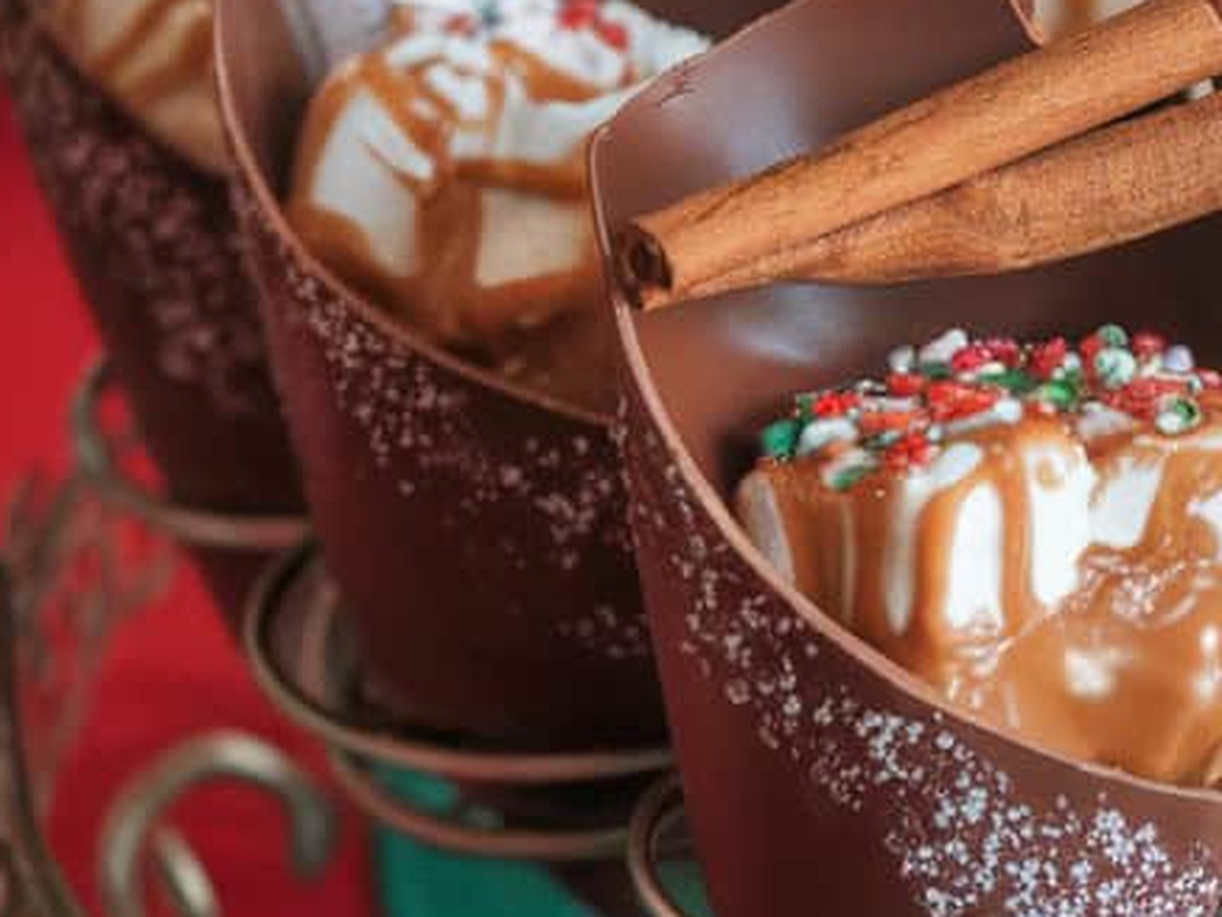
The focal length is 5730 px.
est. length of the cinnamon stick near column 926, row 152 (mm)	52
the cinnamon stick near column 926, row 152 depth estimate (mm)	462
